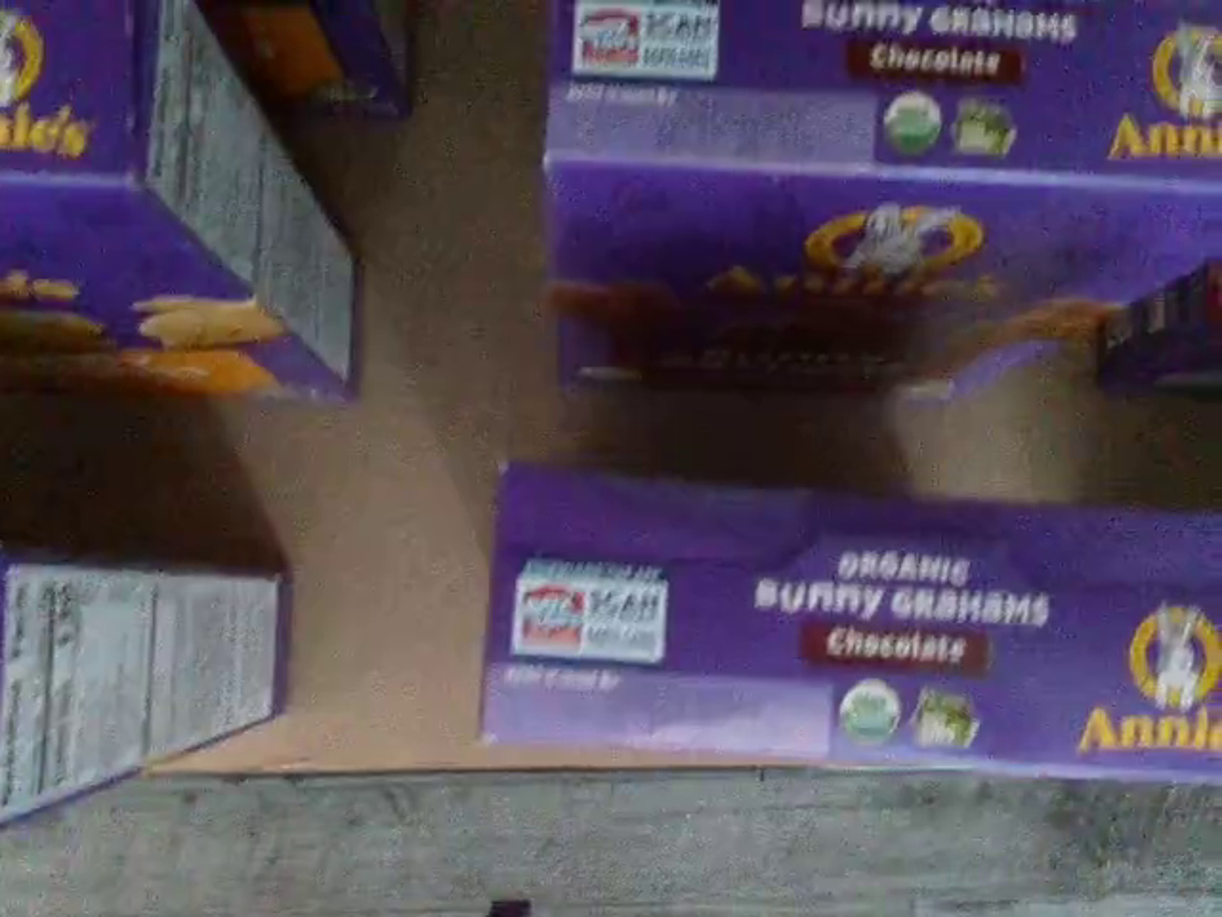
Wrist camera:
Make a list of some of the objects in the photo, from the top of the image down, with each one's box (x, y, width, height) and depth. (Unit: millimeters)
purple cracker box: [546, 0, 676, 395]; 208 mm
purple cracker box: [0, 0, 355, 397]; 221 mm
purple cracker box: [202, 0, 212, 118]; 351 mm
purple cracker box: [1100, 264, 122, 130]; 356 mm
purple cracker box: [483, 466, 739, 317]; 187 mm
purple cracker box: [0, 550, 288, 275]; 232 mm

